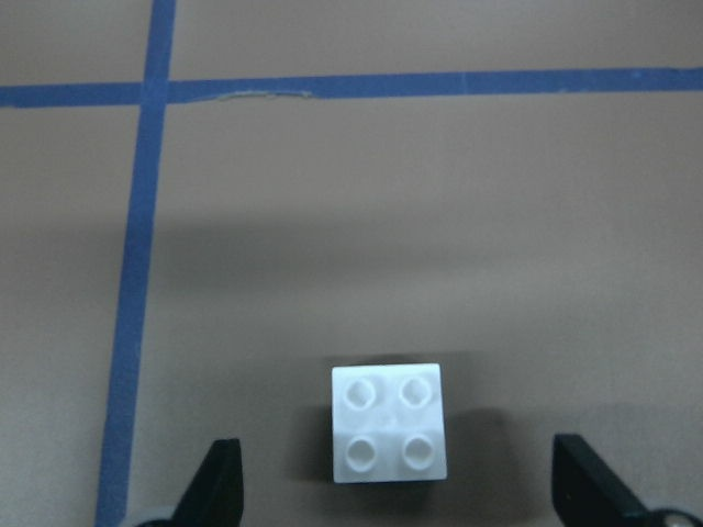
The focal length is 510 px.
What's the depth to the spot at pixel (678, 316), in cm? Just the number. 17
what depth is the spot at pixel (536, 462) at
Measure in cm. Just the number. 16
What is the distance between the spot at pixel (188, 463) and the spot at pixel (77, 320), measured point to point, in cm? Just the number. 6
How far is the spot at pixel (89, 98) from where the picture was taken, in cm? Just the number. 20
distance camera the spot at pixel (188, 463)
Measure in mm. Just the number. 165
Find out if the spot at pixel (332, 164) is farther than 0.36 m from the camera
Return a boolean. False
